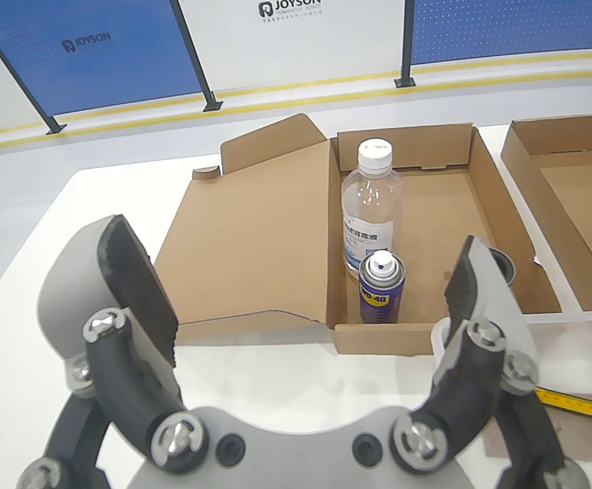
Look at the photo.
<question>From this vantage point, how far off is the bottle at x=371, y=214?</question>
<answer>0.31 meters</answer>
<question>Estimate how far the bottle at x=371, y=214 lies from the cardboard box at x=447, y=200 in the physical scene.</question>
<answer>0.22 meters</answer>
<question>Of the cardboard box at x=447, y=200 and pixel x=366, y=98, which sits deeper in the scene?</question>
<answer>pixel x=366, y=98</answer>
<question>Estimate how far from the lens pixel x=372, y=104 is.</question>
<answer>2.11 meters</answer>
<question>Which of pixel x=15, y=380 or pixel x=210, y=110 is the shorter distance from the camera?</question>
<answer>pixel x=15, y=380</answer>
